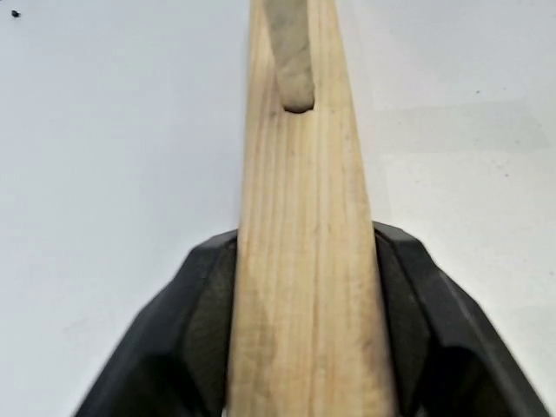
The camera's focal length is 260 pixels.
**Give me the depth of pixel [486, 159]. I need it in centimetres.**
About 10.8 centimetres from the camera.

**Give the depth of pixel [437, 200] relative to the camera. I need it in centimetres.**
About 10.3 centimetres.

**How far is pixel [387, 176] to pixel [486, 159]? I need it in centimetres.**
Approximately 4.1 centimetres.

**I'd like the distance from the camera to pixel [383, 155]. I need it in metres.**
Approximately 0.114 metres.

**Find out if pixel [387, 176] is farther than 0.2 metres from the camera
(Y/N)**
N

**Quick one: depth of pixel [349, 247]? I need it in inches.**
Looks like 3.0 inches.

